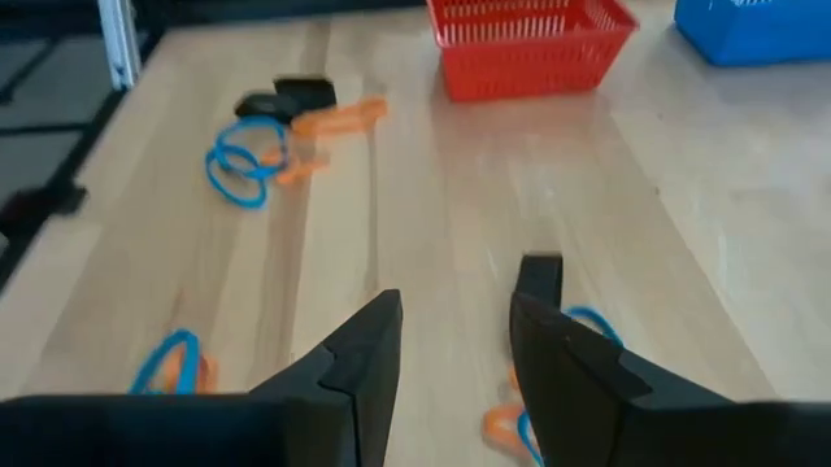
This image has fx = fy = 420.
Along the gripper's pointing direction, the red basket at 526,46 lies ahead of the fingertips by 0.25 m.
In the photo, the red basket at 526,46 is found to the right of the gripper.
Looking through the wrist camera, the vertical separation between the gripper's forward line and the red basket at 526,46 is 0.08 m up.
